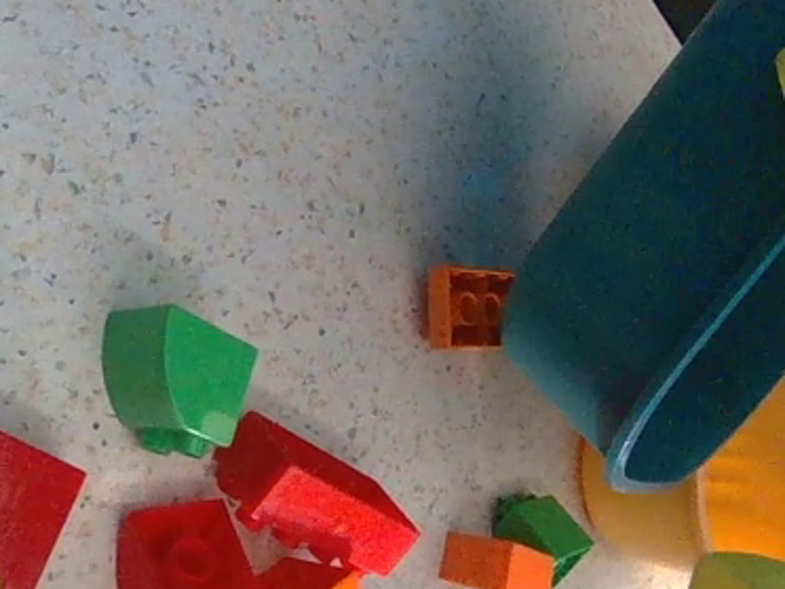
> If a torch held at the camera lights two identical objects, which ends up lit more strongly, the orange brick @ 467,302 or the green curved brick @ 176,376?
the green curved brick
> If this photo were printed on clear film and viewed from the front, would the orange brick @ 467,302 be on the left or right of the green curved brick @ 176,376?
right
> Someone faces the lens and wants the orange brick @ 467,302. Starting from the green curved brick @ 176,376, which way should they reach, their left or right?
left
